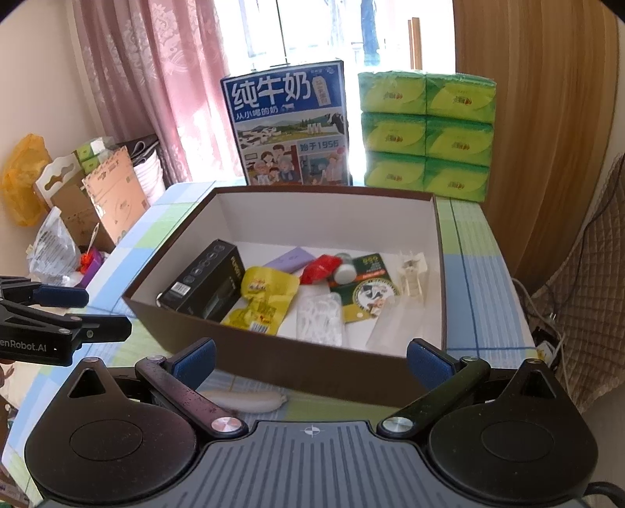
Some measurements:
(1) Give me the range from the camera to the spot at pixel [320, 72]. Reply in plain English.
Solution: 43.6 centimeters or so.
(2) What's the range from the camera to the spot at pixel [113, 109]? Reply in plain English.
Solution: 138.7 centimeters or so.
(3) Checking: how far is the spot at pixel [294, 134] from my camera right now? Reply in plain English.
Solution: Maybe 52.2 centimeters.
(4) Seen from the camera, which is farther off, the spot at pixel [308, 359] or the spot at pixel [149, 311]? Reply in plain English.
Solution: I'd go with the spot at pixel [149, 311].
